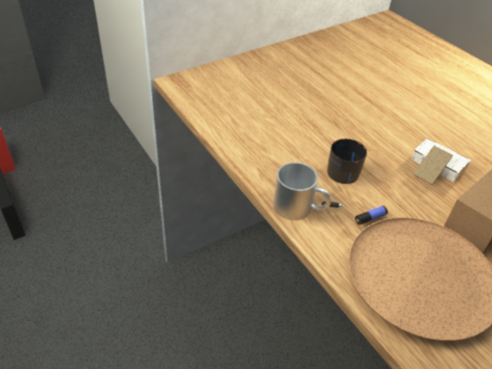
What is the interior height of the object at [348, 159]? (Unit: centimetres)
6.9 centimeters
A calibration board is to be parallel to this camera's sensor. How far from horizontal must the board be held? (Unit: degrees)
45°
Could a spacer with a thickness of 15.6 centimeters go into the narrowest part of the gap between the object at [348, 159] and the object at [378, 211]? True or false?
False
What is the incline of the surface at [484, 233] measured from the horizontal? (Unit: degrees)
90°
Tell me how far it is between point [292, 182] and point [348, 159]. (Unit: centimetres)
17.8 centimeters
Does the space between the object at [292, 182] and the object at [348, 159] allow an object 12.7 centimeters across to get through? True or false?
False
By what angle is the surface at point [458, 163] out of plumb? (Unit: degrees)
89°
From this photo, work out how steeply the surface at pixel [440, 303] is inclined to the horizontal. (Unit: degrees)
0°
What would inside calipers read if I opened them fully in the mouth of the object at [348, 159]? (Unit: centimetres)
7.7 centimeters
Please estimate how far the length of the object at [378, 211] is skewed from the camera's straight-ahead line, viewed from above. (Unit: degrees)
59°
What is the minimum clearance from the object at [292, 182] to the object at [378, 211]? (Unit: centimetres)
6.4 centimeters
